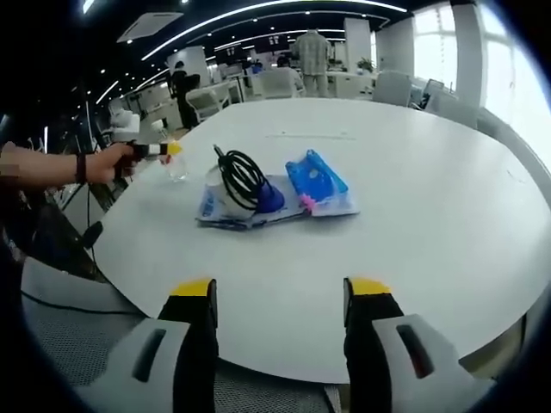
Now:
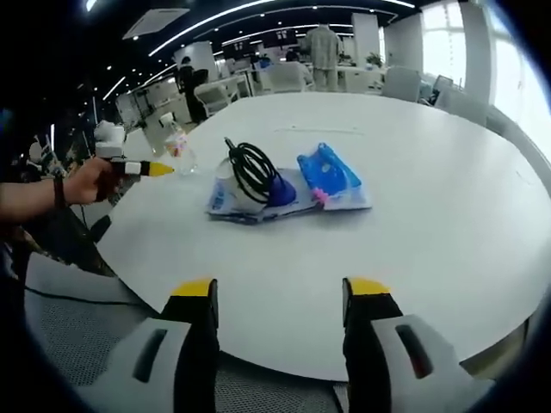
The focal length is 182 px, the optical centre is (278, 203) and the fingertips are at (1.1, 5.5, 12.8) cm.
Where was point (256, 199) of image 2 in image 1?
[244, 206]
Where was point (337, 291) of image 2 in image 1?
[333, 293]
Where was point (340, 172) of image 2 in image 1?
[327, 178]
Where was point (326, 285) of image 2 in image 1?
[320, 288]
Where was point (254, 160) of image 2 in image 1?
[243, 167]
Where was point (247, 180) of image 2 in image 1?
[236, 187]
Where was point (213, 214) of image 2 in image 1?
[204, 221]
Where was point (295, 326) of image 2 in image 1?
[290, 329]
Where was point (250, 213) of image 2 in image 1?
[239, 220]
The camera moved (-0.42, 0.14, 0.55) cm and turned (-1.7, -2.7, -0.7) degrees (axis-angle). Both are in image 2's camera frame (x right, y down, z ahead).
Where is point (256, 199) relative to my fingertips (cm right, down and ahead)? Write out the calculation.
In image 1: (244, 206)
Lens distortion: small
Without the rotation = (244, 206) rotated by (1.7, 2.7, 0.7) degrees = (253, 200)
Parallax in x = 253 − 256 = -3 px, too small to triangulate
Depth by eye ≈ 26.3 cm
Right of the camera = (x − centre x) × depth ÷ focal length = (256 − 278) × 26.3 ÷ 182 = -3.2 cm
Down from the camera = (y − centre y) × depth ÷ focal length = (199 − 203) × 26.3 ÷ 182 = -0.6 cm
Offset = (right, down, depth) − fingertips = (-3.2, -0.6, 26.3) − (1.1, 5.5, 12.8) = (-4.3, -6.1, 13.5) cm
Is that point where the fingertips would close? no
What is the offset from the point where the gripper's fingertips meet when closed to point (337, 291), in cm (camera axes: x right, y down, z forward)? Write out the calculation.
In image 1: (333, 293)
Lens distortion: too large to triangulate
Depth by eye ≈ 19.6 cm
Right of the camera ≈ 7.2 cm
Down from the camera ≈ 10.7 cm
Offset = (right, down, depth) − fingertips = (7.2, 10.7, 19.6) − (1.1, 5.5, 12.8) = (6.1, 5.2, 6.8) cm
Is that point where the fingertips would close? no
